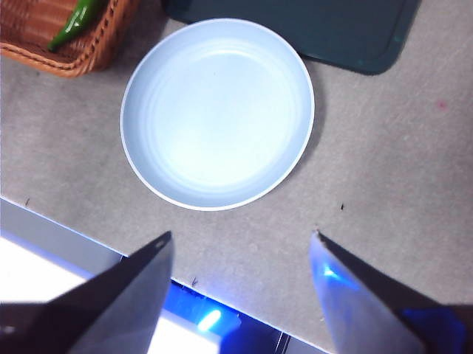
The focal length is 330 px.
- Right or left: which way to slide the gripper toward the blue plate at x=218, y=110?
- For the blue plate at x=218, y=110, it's left.
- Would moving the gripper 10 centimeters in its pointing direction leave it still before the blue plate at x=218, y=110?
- Yes
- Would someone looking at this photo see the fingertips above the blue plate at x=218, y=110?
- No.
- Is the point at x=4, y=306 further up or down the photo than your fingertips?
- In the photo, the point at x=4, y=306 appears further down.
